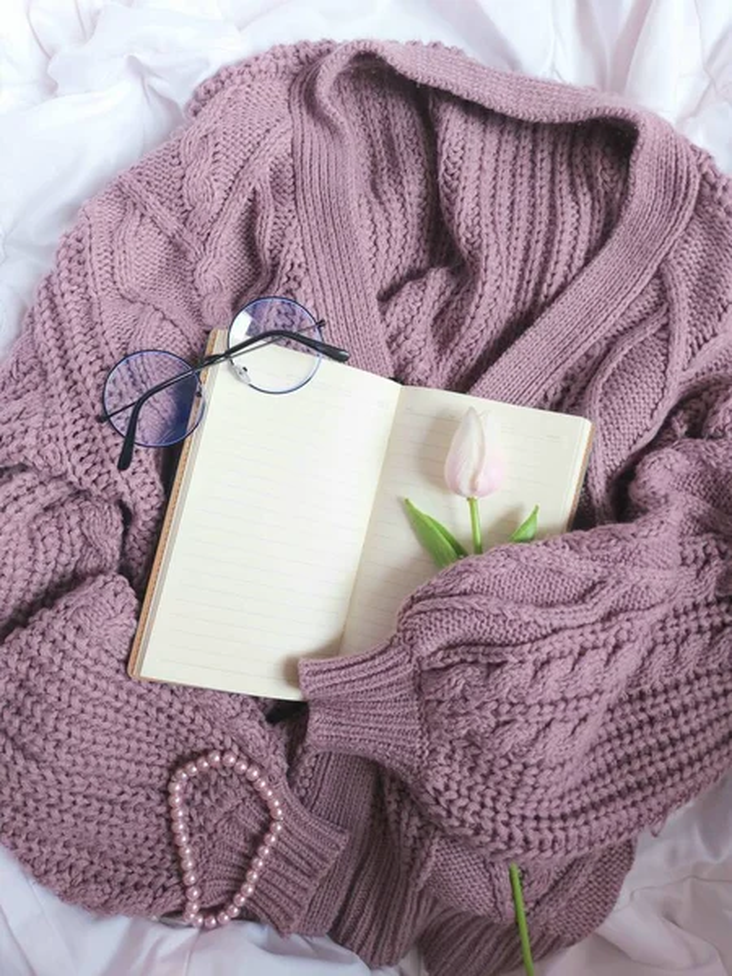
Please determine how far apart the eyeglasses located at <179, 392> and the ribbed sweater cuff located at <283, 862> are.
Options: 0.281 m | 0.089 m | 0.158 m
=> 0.281 m
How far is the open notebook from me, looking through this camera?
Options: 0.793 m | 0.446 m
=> 0.793 m
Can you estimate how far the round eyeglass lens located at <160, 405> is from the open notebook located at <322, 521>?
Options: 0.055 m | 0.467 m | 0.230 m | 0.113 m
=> 0.113 m
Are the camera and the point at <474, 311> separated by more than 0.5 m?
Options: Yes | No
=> Yes
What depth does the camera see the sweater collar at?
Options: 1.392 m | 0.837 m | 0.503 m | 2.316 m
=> 0.837 m
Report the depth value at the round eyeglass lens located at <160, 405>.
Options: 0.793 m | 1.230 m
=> 0.793 m
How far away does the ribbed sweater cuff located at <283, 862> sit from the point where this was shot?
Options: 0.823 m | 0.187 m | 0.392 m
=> 0.823 m
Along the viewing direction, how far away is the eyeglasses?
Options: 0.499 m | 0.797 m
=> 0.797 m
